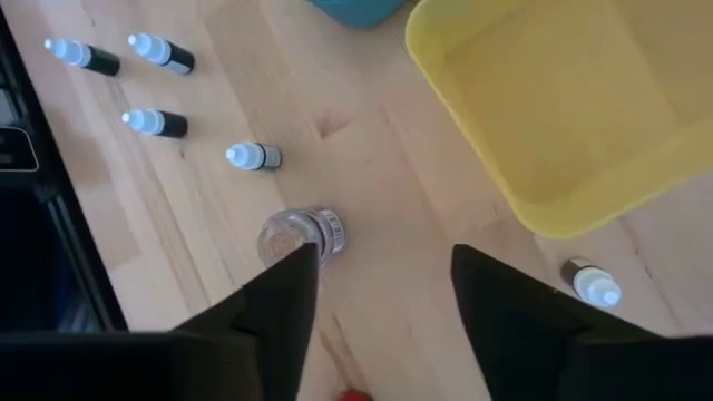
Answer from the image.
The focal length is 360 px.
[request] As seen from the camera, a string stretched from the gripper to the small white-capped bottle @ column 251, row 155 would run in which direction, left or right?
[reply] left
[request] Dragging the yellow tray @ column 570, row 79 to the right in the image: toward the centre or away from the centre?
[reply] away from the centre
